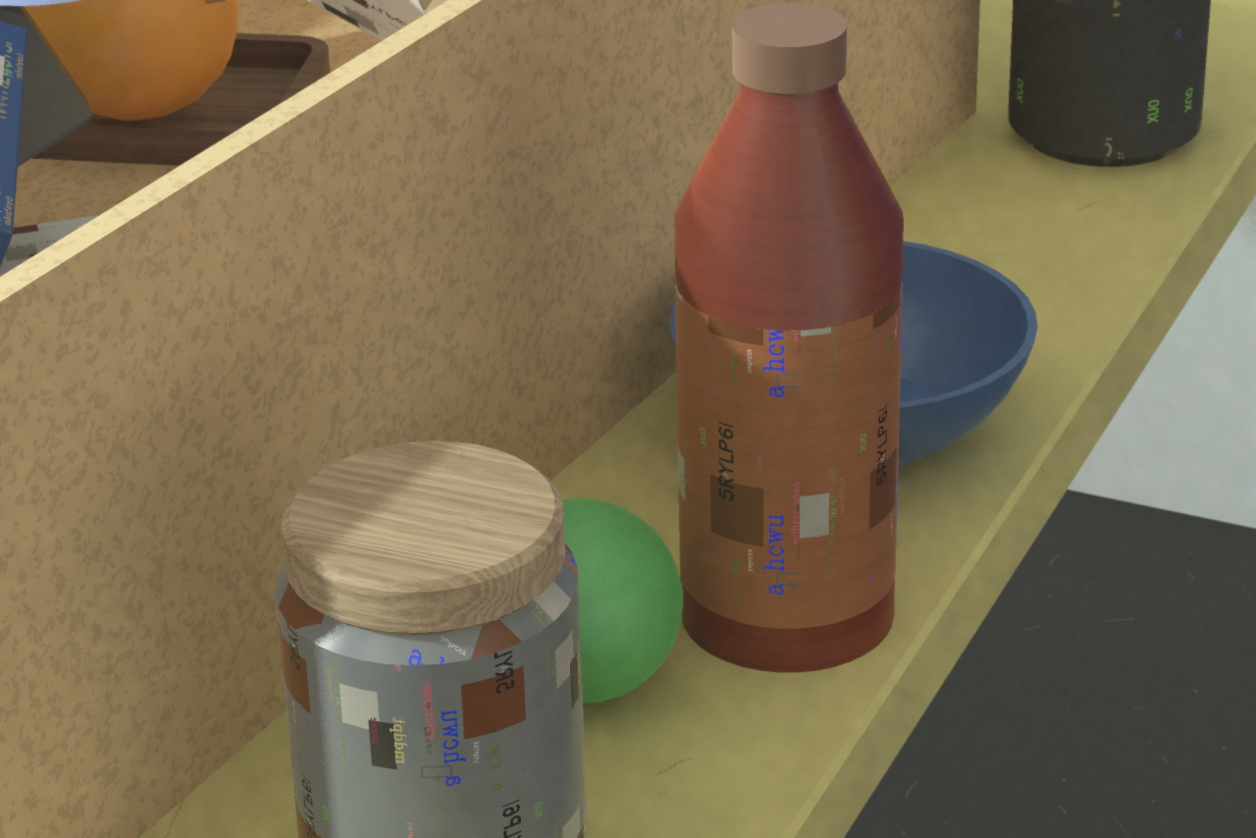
Which is further into the scene, the jar @ (432, 649) or the bottle @ (788, 362)?
the bottle
Between the jar @ (432, 649) and the bottle @ (788, 362), how far is it?
~159 mm
camera distance: the point at (948, 700) less than the point at (763, 534)?
no
How far does the point at (797, 650) lie from the point of view of this shot?
~868 mm
How far are the point at (408, 81) and the point at (998, 477) from each other?
~240 mm
In the actual world, the point at (948, 700) is how far from the point at (423, 302)?
~1540 mm
Between the point at (936, 253) and the point at (763, 534), how far is it?
~192 mm
Depth of the point at (936, 253) from the viewer?
~1009 mm
